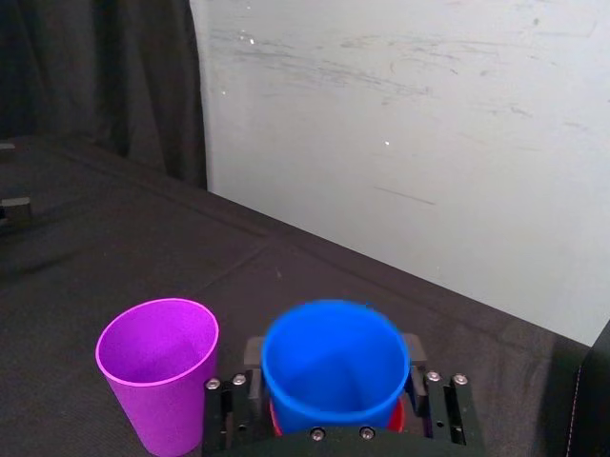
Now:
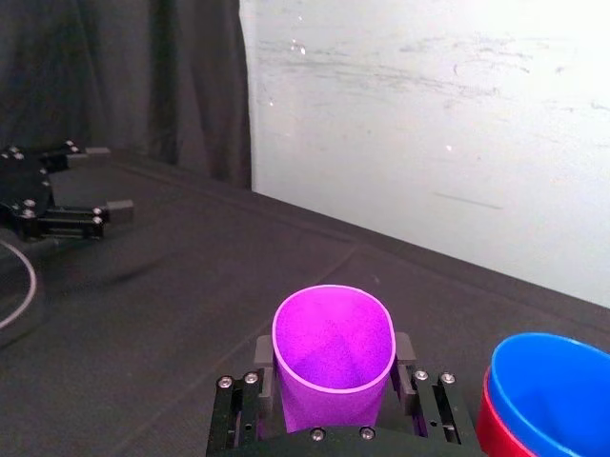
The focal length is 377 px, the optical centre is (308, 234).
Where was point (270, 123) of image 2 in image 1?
[223, 111]
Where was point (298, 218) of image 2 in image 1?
[224, 211]
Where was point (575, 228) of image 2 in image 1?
[498, 225]
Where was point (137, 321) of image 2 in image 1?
[37, 311]
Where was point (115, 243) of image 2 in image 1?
[36, 233]
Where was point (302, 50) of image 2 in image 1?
[251, 41]
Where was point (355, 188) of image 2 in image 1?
[303, 179]
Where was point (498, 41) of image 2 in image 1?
[429, 42]
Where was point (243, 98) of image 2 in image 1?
[195, 86]
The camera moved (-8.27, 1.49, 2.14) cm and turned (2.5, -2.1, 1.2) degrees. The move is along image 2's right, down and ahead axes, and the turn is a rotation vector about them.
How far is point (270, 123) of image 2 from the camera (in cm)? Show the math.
In image 1: (223, 111)
Lens distortion: small
Without the rotation = (223, 111) rotated by (-2.5, 2.1, -1.2) degrees = (236, 131)
Disparity in x = 236 - 270 = -34 px
Pixels from centre = 236 - 308 = -72 px
Depth = (focal length · move right - pixels from centre · move ahead) / disparity = (377 · (-8.27) - (-72) · 2.14) / (-34) = (-3117.79 - (-154.08)) / (-34) = -2963.71 / (-34) = 87.2 cm
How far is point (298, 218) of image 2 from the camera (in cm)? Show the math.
In image 1: (224, 211)
Lens distortion: small
Without the rotation = (224, 211) rotated by (-2.5, 2.1, -1.2) degrees = (238, 229)
Disparity in x = 238 - 298 = -60 px
Pixels from centre = 238 - 308 = -70 px
Depth = (focal length · move right - pixels from centre · move ahead) / disparity = (377 · (-8.27) - (-70) · 2.14) / (-60) = (-3117.79 - (-149.8)) / (-60) = -2967.99 / (-60) = 49.5 cm
